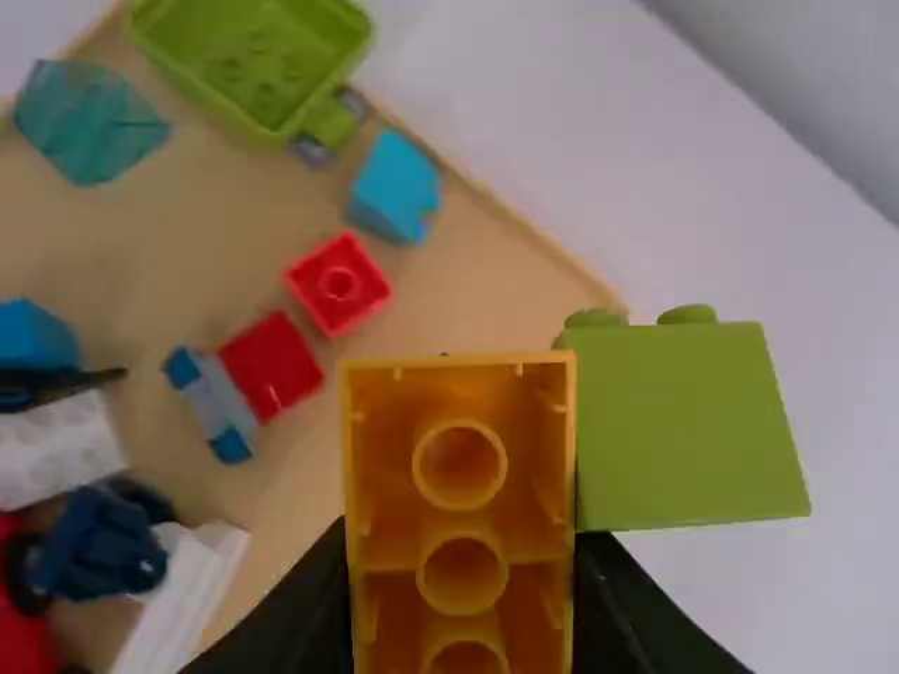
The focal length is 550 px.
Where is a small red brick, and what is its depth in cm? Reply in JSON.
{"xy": [337, 282], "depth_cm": 21.8}
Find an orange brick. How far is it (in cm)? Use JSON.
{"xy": [460, 492], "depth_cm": 7.8}
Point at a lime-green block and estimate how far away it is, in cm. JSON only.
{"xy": [688, 428], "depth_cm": 7.9}
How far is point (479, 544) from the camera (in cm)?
8.4
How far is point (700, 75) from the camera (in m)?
0.310
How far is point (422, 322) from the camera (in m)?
0.245
